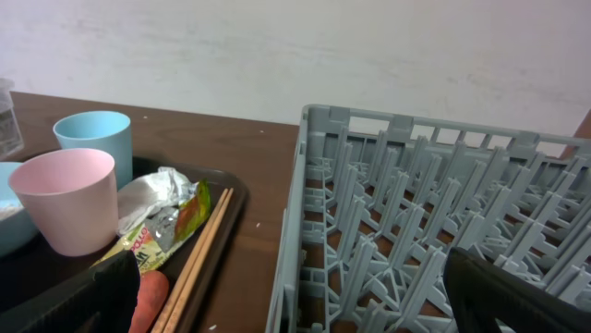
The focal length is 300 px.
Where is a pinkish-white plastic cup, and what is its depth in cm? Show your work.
Pixel: (62, 183)
Endpoints: (60, 149), (68, 256)
Apparent size = √((68 - 60)² + (256 - 149)²) = 107 px
Physical size ≈ 10.0 cm
Depth = focal length · physical size / apparent size = 300 · 10.0 / 107 = 28.0 cm
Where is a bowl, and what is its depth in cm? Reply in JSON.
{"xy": [19, 230], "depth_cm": 27.7}
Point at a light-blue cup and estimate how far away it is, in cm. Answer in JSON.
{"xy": [97, 129], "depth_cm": 35.9}
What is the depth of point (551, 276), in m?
0.294
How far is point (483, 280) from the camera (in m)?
0.073
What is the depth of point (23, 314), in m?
0.055
